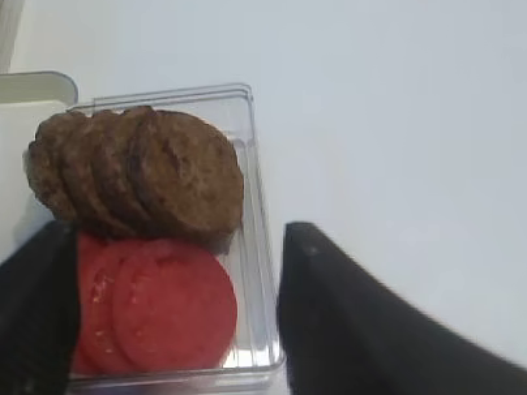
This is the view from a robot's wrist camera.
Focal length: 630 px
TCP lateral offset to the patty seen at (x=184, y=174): 0.4 cm to the right
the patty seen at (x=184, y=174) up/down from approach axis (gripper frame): 10.5 cm down
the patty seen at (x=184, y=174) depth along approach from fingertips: 27.0 cm
